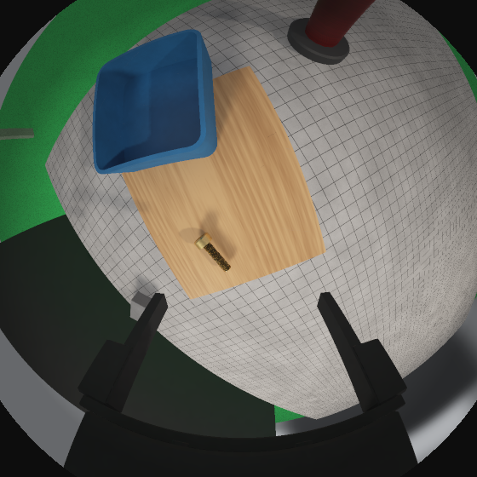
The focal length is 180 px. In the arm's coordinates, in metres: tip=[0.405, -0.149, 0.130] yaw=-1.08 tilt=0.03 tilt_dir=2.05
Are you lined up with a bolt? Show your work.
Bolt: at (211, 250)
Going straight down, the gripper lands at: (245, 235)
Error right in the picture ~ -0.042 m
Error up in the picture ~ -0.016 m
Picture right, in the arm's axes = (cos(yaw), sin(yaw)) = (cos(-1.08), sin(-1.08)) = (0.471, -0.882)
Picture up, in the arm's axes = (-sin(yaw), cos(yaw)) = (0.882, 0.471)
Move = error right * picture right + error up * picture up = -0.042 * (0.471, -0.882) + (-0.016) * (0.882, 0.471) = (-0.034, 0.030) m
Target = tip + move = (0.405, -0.149) + (-0.034, 0.030) = (0.371, -0.119) m
Distance to move = sqrt((-0.034)**2 + 0.030**2) = 0.045 m
Lined up (within 0.02 m)? 0.045 >= 0.02, so no
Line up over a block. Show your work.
Block: at (139, 305)
Going straight down, the gripper lands at: (245, 235)
Error right in the picture ~ -0.178 m
Error up in the picture ~ -0.116 m
Picture right, in the arm's axes = (cos(yaw), sin(yaw)) = (cos(-1.08), sin(-1.08)) = (0.471, -0.882)
Picture up, in the arm's axes = (-sin(yaw), cos(yaw)) = (0.882, 0.471)
Move = error right * picture right + error up * picture up = -0.178 * (0.471, -0.882) + (-0.116) * (0.882, 0.471) = (-0.186, 0.102) m
Target = tip + move = (0.405, -0.149) + (-0.186, 0.102) = (0.219, -0.047) m
Distance to move = sqrt((-0.186)**2 + 0.102**2) = 0.212 m
Lined up already (within 0.02 m)? 0.212 >= 0.02, so no
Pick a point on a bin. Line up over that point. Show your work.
Bin: at (155, 106)
Going straight down, the gripper lands at: (245, 235)
Error right in the picture ~ -0.117 m
Error up in the picture ~ 0.183 m
Picture right, in the arm's axes = (cos(yaw), sin(yaw)) = (cos(-1.08), sin(-1.08)) = (0.471, -0.882)
Picture up, in the arm's axes = (-sin(yaw), cos(yaw)) = (0.882, 0.471)
Move = error right * picture right + error up * picture up = -0.117 * (0.471, -0.882) + 0.183 * (0.882, 0.471) = (0.106, 0.189) m
Target = tip + move = (0.405, -0.149) + (0.106, 0.189) = (0.511, 0.040) m
Distance to move = sqrt(0.106**2 + 0.189**2) = 0.217 m
Lined up already (within 0.02 m)? 0.217 >= 0.02, so no
